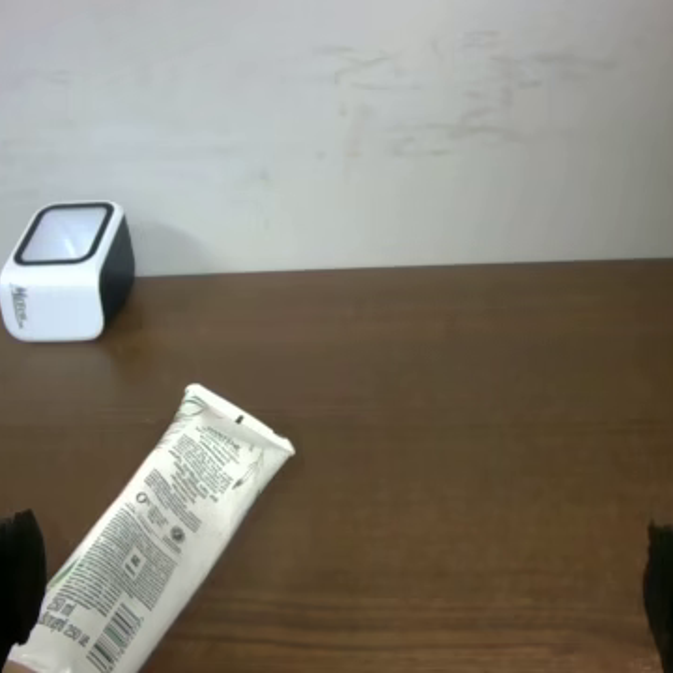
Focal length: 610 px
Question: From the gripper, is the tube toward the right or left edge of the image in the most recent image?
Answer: left

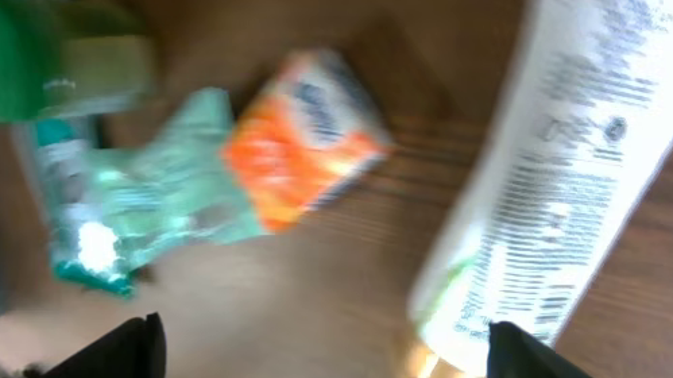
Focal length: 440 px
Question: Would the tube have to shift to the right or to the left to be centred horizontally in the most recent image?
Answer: left

